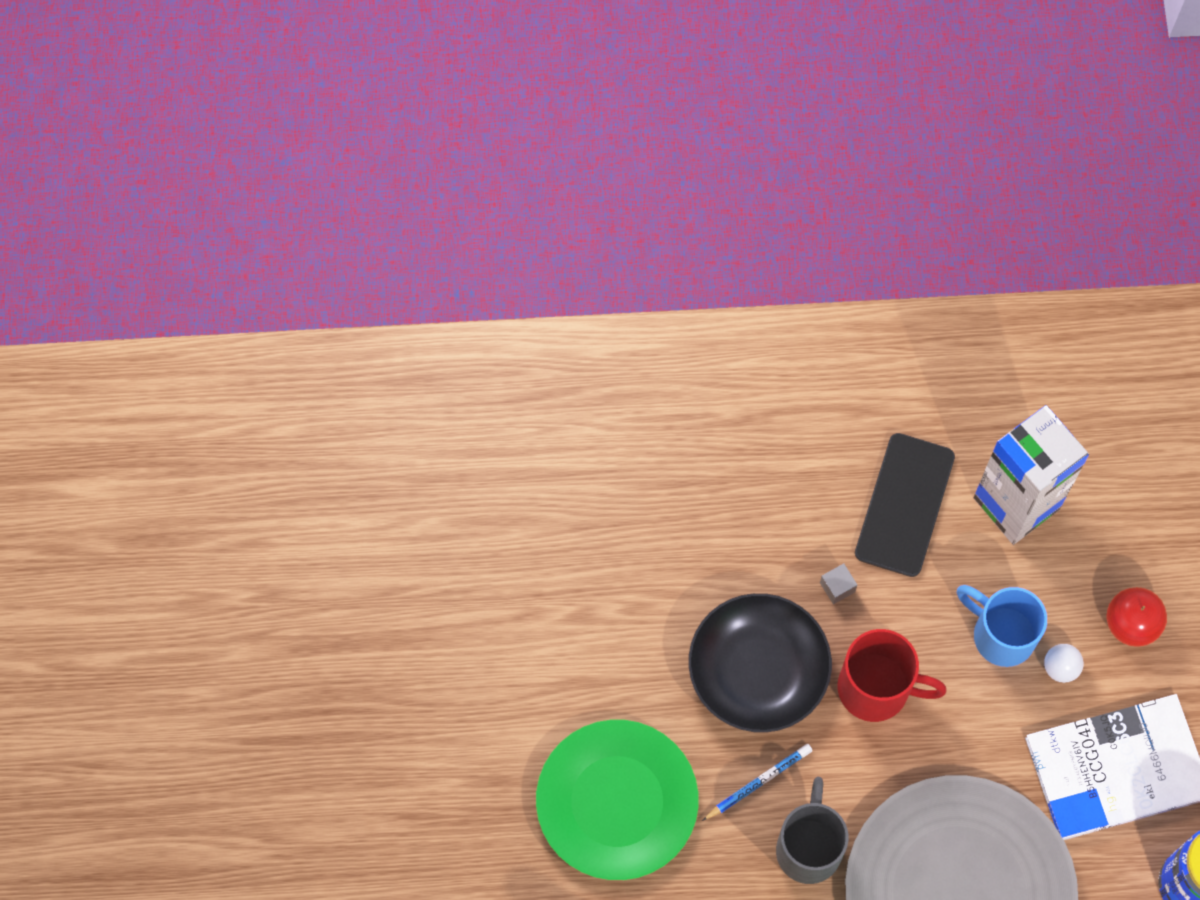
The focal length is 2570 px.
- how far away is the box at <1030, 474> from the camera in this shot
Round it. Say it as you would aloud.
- Nine feet
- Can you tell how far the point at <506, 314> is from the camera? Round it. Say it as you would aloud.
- Twelve feet
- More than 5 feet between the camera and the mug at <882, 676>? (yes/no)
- Yes
